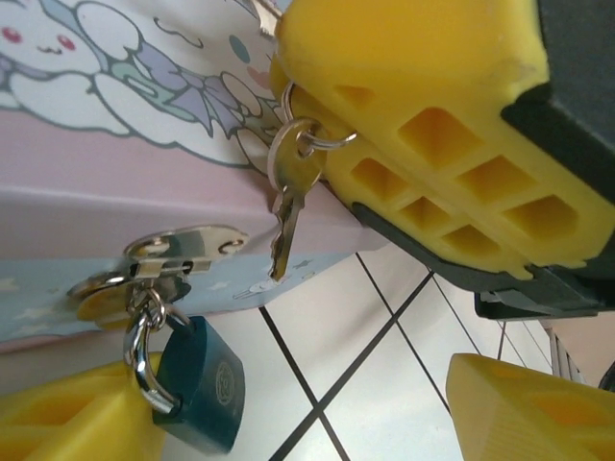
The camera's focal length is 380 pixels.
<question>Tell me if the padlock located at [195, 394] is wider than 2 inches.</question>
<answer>no</answer>
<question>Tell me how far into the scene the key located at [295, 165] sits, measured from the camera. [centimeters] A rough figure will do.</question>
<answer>7 centimeters</answer>
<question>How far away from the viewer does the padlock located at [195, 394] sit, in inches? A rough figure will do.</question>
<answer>3 inches</answer>
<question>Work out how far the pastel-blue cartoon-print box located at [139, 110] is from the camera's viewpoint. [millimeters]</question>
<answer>54 millimeters</answer>
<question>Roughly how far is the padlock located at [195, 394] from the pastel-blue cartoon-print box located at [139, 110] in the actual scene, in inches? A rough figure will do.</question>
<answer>2 inches</answer>
